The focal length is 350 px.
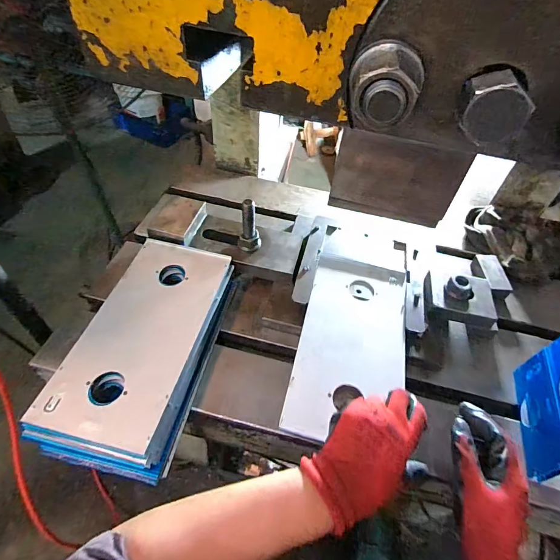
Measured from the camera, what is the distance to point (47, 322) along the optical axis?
680mm

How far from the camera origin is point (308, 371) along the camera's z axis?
1.567ft

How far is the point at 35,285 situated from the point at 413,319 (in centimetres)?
62.4

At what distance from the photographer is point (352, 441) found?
0.38 m

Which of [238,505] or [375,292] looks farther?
[375,292]

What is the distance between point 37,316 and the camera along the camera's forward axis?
65.7cm

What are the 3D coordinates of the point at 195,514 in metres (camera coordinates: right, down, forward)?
(-0.075, 0.208, 0.360)

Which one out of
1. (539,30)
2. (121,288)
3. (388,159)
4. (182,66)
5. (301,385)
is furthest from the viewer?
(121,288)

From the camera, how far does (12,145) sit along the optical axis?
1.698ft

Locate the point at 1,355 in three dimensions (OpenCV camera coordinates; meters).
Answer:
(-0.457, 0.116, 0.627)

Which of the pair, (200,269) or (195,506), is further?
(200,269)

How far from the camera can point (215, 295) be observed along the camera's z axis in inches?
21.11

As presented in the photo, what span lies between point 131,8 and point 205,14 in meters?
0.04

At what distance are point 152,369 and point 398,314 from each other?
1.147 feet

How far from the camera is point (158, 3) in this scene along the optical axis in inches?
6.75

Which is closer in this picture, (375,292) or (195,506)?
(195,506)

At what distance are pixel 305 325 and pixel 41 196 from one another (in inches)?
18.94

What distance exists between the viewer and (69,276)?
69.6 centimetres

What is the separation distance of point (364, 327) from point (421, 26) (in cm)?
42.2

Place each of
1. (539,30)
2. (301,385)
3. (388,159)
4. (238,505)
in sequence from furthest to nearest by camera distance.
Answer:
(301,385) → (388,159) → (238,505) → (539,30)

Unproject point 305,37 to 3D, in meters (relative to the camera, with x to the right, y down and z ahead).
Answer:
(0.013, -0.126, 0.165)

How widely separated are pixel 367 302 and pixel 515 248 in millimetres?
372

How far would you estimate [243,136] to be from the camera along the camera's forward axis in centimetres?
74.1
